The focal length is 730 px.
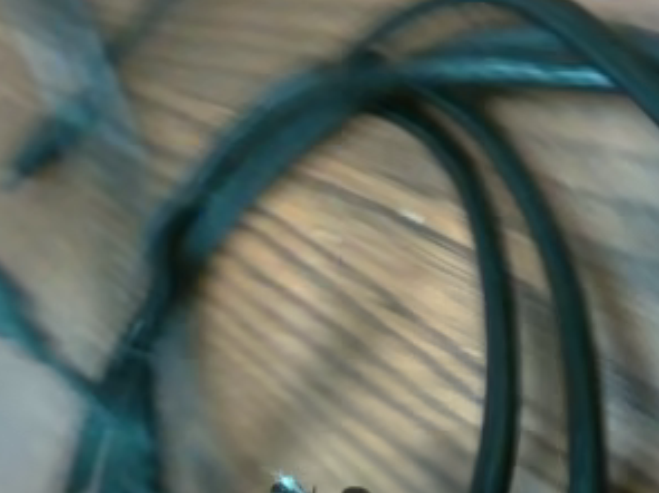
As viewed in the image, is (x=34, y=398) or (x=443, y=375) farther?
(x=34, y=398)

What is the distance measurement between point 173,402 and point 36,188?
0.295 feet

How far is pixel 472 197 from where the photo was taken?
0.12m

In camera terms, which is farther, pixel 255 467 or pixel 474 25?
pixel 255 467

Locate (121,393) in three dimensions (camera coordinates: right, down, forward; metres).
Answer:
(-0.051, 0.037, 0.179)

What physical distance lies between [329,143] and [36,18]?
0.13 m

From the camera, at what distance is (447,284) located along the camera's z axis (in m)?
0.12

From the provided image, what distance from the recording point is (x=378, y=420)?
12.7 centimetres

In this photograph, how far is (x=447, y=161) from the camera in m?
0.12

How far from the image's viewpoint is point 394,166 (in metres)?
0.13

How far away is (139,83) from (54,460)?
10.5 centimetres

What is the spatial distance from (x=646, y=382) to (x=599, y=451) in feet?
0.04

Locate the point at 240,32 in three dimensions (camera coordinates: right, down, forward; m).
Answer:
(-0.019, -0.047, 0.159)

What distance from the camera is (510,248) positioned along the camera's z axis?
11.2 centimetres

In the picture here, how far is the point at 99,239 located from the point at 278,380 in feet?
0.24

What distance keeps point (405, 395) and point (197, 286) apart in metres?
0.06

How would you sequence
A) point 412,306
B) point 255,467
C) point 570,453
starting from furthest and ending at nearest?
point 255,467, point 412,306, point 570,453

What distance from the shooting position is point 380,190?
0.13 meters

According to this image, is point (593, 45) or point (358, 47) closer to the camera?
point (593, 45)

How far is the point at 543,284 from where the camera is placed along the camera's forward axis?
4.25 inches

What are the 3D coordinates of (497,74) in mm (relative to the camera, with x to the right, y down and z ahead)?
(26, -27, 114)

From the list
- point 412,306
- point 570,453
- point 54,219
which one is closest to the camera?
point 570,453

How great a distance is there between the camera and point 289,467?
0.458ft
